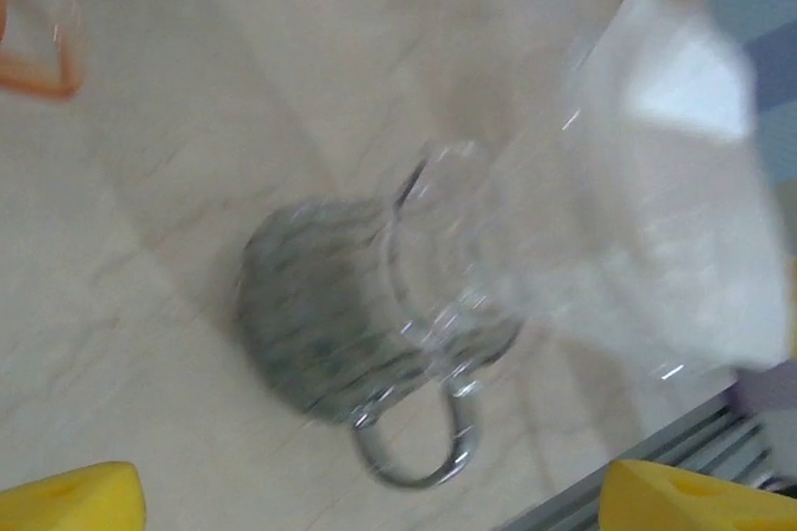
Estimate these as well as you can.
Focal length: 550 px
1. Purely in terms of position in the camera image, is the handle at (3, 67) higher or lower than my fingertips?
higher
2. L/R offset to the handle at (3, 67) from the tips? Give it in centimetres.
13 centimeters to the left
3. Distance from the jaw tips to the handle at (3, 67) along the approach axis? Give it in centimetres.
13 centimeters
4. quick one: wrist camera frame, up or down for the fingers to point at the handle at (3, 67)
up
